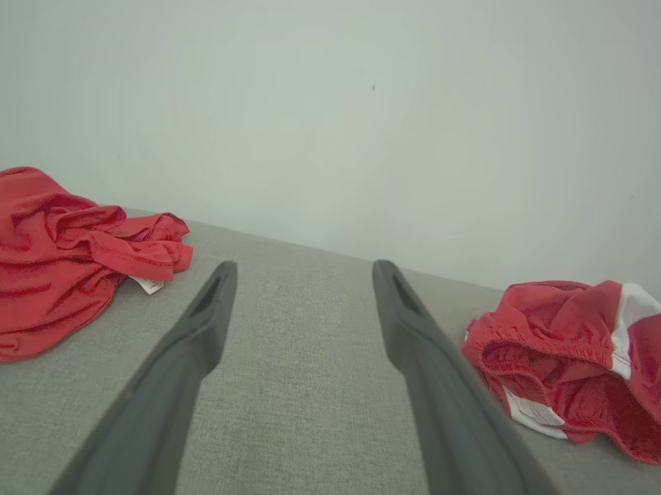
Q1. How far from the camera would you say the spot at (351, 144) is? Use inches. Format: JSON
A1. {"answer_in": 24.0}

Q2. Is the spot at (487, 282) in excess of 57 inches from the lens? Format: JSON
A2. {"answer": false}

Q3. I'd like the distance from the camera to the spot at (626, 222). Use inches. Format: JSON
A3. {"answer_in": 28.2}

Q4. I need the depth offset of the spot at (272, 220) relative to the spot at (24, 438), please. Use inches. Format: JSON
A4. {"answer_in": 18.9}

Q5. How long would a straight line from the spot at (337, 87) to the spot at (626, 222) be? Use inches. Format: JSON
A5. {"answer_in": 25.6}

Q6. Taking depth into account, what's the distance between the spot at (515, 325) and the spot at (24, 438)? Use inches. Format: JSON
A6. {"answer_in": 14.3}

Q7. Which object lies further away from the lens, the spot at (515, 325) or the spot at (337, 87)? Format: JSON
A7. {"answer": "spot at (337, 87)"}

